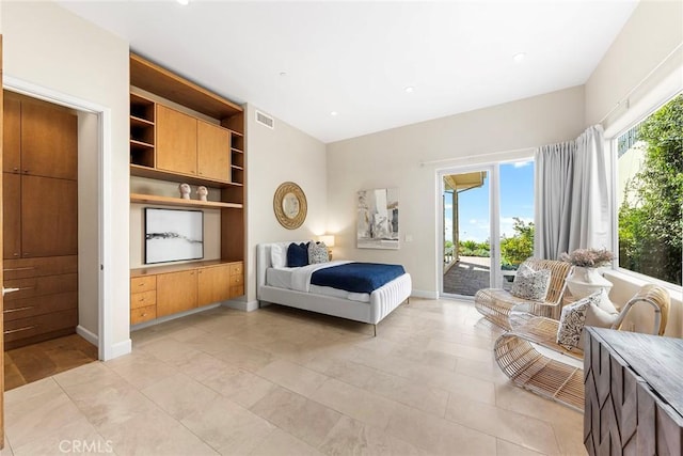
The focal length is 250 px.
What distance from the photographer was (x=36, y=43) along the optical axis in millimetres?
2047

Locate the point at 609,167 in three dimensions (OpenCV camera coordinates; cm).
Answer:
(312, -71, 293)

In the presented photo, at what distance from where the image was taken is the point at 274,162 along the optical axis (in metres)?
4.40

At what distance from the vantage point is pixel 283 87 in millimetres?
3441

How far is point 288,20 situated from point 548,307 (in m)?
4.06

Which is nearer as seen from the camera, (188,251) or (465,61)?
(465,61)

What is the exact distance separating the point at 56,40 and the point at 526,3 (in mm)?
4005

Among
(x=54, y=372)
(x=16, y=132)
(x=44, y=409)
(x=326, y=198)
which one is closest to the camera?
(x=44, y=409)

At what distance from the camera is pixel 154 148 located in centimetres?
292

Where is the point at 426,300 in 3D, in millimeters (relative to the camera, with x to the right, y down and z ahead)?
(1473, 1260, 4375)

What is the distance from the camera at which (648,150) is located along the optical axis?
230cm

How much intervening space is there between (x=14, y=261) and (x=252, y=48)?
10.9 ft

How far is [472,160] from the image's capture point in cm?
412

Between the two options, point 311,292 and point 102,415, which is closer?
point 102,415

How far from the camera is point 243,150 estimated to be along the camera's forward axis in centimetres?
393

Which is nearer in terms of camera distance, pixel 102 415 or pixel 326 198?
pixel 102 415

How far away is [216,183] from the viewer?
3787 millimetres

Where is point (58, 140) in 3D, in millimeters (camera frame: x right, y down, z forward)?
(-3258, -1006, 2898)

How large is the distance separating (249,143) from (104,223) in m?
2.16

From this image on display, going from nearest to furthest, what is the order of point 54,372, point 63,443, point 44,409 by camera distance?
point 63,443 < point 44,409 < point 54,372

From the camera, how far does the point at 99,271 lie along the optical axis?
2.43 m

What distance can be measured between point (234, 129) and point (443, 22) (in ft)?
10.4

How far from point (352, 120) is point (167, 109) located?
2773 millimetres
